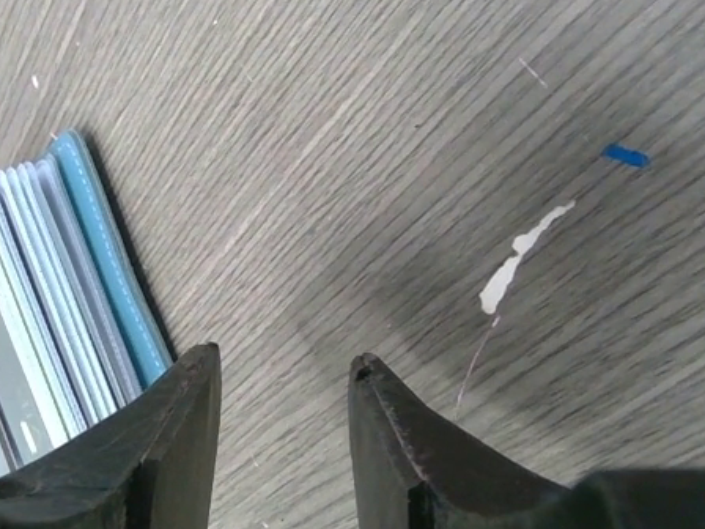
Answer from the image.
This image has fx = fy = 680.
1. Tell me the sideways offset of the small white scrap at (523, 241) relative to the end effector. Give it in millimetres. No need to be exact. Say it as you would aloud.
right: forty-nine millimetres
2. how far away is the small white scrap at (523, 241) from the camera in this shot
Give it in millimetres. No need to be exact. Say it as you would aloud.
one hundred thirty-seven millimetres
